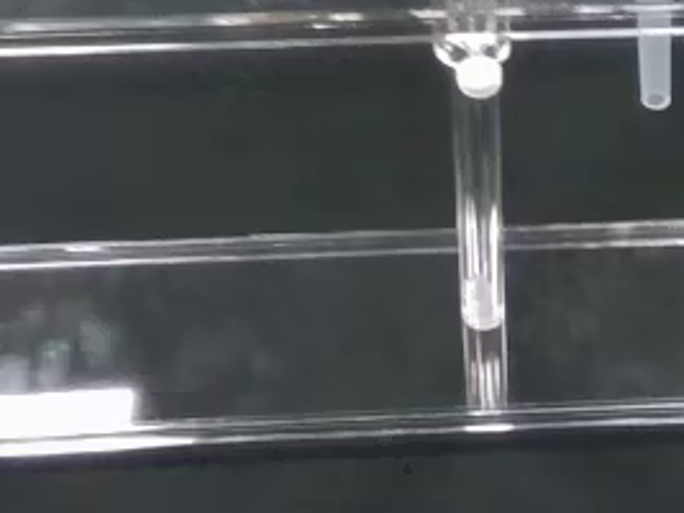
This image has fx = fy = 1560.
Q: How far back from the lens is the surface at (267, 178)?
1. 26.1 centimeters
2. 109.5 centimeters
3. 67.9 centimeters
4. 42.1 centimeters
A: 3
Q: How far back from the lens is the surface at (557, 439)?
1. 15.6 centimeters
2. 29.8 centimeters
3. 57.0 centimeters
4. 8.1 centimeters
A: 3
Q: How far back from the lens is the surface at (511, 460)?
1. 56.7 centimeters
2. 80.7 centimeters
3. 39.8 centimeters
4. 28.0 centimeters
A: 1
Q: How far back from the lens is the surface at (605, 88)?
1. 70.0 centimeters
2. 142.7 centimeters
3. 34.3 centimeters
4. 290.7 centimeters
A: 1
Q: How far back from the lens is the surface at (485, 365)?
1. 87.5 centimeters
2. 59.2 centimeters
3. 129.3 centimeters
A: 2
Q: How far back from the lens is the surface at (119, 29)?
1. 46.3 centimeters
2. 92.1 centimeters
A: 1
